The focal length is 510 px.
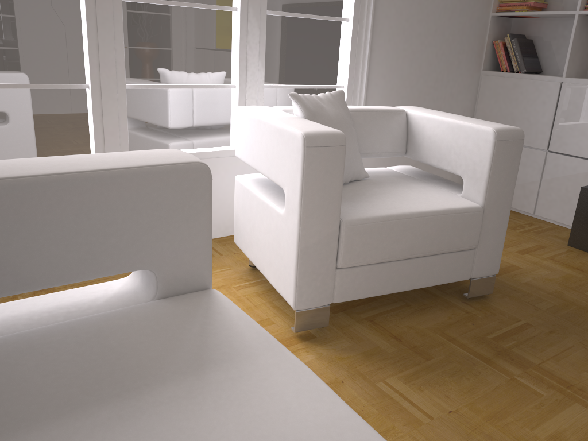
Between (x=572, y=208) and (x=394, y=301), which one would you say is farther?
(x=572, y=208)

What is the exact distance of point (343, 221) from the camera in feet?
6.50

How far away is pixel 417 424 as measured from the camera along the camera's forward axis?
1.63 m

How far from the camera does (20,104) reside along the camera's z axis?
2.33m

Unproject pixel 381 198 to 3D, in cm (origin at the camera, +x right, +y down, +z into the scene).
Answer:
(39, -5, 226)

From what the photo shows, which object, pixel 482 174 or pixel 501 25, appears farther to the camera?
pixel 501 25

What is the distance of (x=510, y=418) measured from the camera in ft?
5.49

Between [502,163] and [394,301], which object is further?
[394,301]

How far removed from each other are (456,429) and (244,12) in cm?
225

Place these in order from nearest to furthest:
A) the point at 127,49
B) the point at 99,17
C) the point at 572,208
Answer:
1. the point at 99,17
2. the point at 127,49
3. the point at 572,208

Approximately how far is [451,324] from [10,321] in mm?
1738

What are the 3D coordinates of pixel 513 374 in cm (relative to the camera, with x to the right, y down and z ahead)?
(82, 62, 191)

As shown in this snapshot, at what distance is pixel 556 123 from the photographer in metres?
3.57

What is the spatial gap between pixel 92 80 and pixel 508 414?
2246 millimetres

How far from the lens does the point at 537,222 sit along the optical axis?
370cm

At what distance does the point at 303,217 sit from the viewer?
190cm

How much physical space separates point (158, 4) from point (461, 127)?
160cm

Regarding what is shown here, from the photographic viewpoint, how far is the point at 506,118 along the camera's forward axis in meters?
3.88

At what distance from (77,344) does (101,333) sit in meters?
0.06

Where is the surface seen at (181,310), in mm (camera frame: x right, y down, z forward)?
(-266, 239, 1205)

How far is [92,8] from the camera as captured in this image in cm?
234

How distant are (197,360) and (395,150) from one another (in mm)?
1947

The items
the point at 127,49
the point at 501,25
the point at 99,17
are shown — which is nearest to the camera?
the point at 99,17
